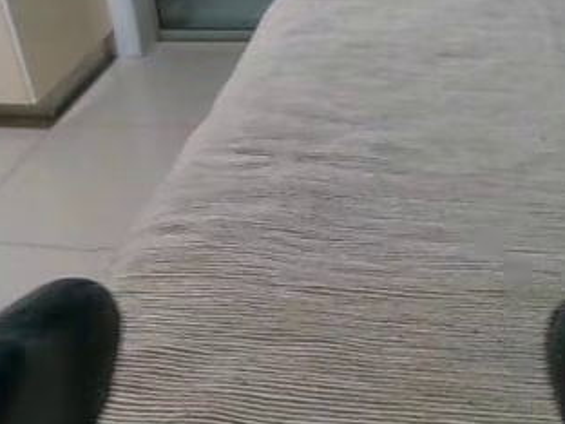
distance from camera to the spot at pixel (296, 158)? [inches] 9.3
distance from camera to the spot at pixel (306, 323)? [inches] 6.7
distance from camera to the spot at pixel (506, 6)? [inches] 13.4
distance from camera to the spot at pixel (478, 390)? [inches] 5.9
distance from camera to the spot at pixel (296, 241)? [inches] 7.8
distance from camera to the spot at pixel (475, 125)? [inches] 9.7
